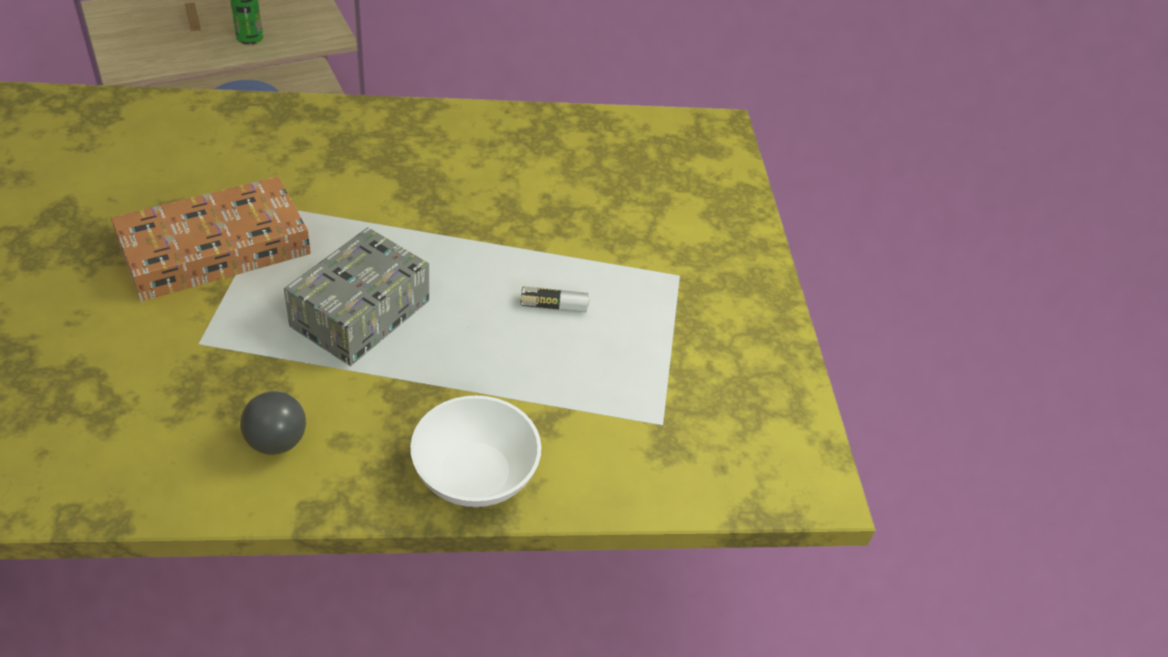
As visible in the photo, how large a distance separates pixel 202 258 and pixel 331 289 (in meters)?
0.149

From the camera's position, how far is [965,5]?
3.026 meters

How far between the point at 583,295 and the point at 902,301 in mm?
1242

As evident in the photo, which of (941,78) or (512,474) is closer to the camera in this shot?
(512,474)

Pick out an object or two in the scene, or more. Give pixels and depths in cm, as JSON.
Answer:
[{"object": "battery", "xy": [554, 299], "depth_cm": 109.3}, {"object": "ball", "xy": [273, 422], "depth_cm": 91.2}]

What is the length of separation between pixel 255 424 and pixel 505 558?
32.10 inches

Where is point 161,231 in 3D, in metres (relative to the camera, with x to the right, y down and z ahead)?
(-0.431, -0.099, 1.076)

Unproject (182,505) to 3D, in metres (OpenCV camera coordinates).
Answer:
(-0.345, 0.152, 0.906)

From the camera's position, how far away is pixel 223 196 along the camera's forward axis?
1.121 meters

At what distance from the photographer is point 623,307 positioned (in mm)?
1120

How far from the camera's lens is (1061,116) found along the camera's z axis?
2683 millimetres

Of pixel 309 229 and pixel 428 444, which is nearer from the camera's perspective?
pixel 428 444

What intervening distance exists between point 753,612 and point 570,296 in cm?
77.5

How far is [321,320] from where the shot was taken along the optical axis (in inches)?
39.64

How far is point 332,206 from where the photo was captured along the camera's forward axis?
3.880 feet

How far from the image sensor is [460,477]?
94.9 centimetres

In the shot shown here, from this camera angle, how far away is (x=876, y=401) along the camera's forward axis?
6.442 feet
